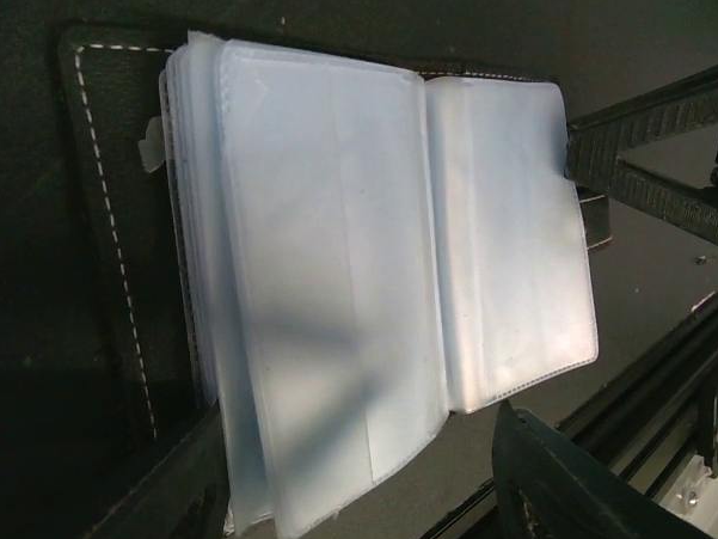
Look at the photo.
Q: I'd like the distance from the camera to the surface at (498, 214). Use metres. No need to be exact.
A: Somewhere near 0.14 metres.
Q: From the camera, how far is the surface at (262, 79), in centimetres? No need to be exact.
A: The camera is 9 centimetres from the surface at (262, 79).
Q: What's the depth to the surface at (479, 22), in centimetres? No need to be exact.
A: Around 14 centimetres.
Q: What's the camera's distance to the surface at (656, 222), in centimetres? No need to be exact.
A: I'd estimate 24 centimetres.
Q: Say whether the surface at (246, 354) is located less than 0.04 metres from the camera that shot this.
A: No.
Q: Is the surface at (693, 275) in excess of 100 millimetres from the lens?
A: Yes.
